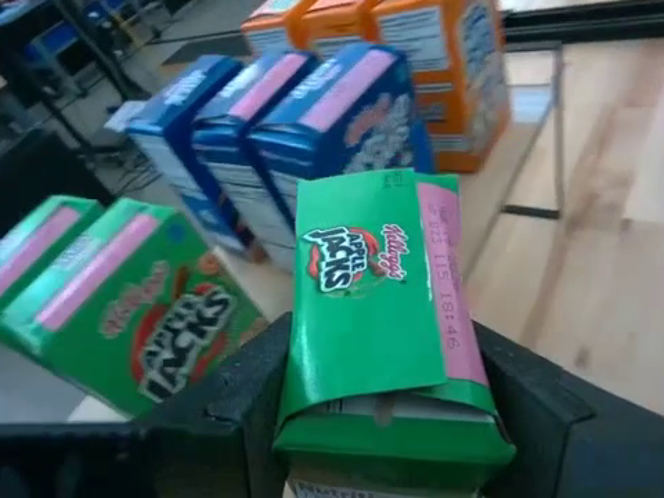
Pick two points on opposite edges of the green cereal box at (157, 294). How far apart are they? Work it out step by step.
Actual size ≈ 7.6 cm
Endpoints: (68, 376), (206, 249)
Apparent size = √((206 − 68)² + (376 − 249)²) = 188 px
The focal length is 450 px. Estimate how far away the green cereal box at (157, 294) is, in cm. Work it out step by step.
Depth = focal length × actual size / apparent size = 450 × 7.6 / 188 = 18.2 cm
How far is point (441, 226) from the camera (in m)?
0.097
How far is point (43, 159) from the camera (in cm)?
212.2
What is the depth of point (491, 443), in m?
0.071
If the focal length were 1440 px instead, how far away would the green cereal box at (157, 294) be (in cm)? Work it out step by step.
Depth = focal length × actual size / apparent size = 1440 × 7.6 / 188 = 58.2 cm
